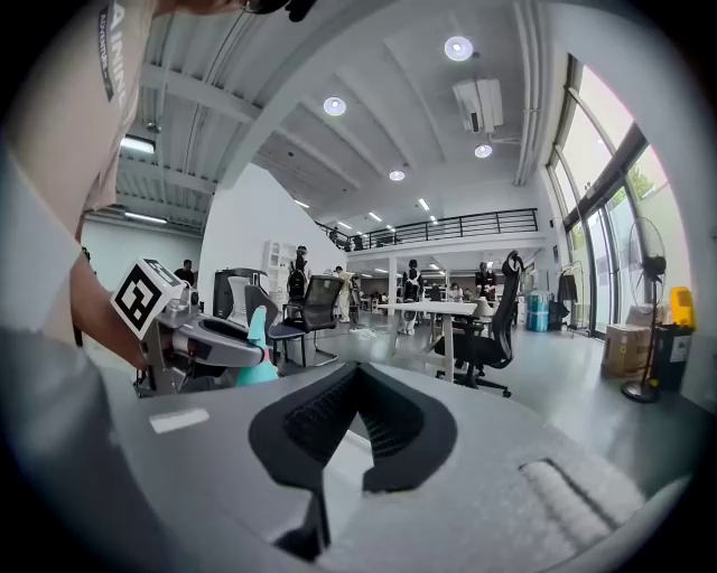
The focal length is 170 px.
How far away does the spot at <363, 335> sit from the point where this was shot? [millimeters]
3221 millimeters.
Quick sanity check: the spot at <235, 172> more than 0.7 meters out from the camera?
Yes.
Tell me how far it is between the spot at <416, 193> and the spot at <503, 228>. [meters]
3.387 meters.
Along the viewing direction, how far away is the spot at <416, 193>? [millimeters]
5975 millimeters.
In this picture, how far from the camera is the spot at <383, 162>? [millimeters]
5661 millimeters.
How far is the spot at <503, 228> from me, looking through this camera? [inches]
167.0 inches.
